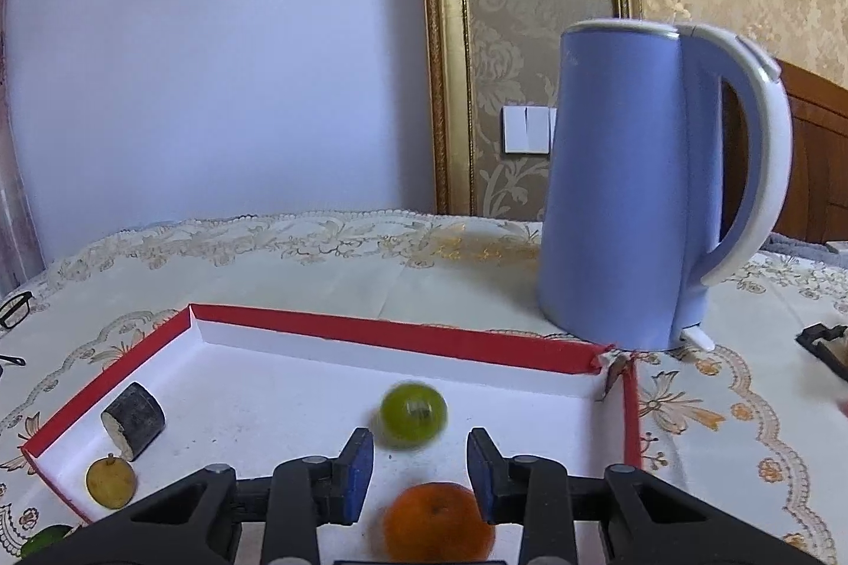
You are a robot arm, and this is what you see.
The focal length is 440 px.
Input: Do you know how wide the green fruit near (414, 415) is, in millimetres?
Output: 35mm
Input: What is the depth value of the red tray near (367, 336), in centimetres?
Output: 28.4cm
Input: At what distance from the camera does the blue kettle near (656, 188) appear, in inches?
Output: 9.5in
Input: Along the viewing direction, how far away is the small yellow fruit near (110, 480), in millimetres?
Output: 182mm
